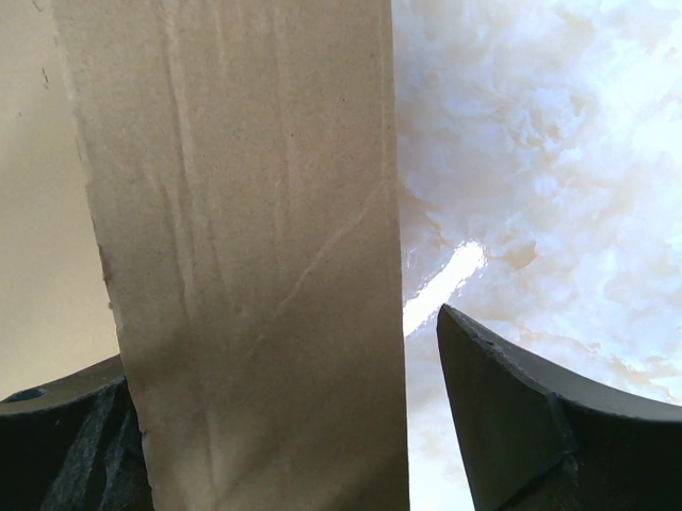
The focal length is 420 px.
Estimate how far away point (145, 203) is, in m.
0.077
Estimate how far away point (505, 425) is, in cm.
9.2
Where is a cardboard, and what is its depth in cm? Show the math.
Pixel: (236, 117)
Edge pixels: (102, 260), (398, 249)
Apparent span = √((398 − 102)² + (260 − 249)²) = 296 px
Actual span ≈ 5.7 cm
Distance from the camera = focal length × actual span ÷ apparent span = 420 × 5.7 ÷ 296 = 8.1 cm
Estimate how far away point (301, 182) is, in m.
0.078
